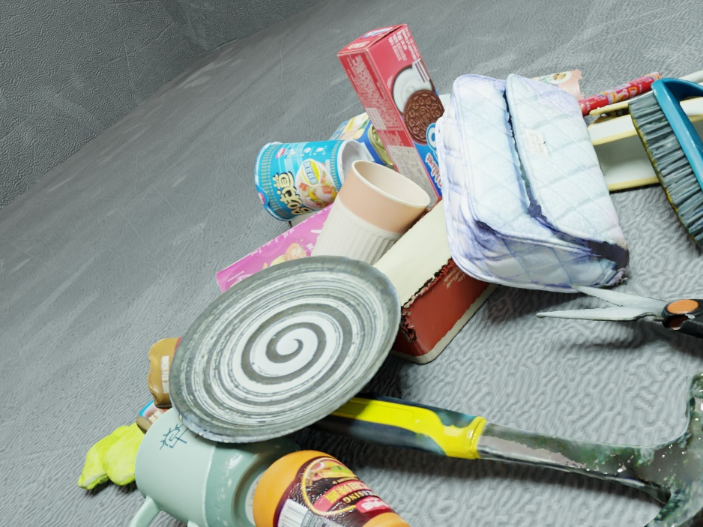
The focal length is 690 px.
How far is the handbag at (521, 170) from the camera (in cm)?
56.1
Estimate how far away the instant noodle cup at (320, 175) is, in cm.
81.2
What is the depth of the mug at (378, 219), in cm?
68.0
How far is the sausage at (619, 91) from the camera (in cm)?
72.9
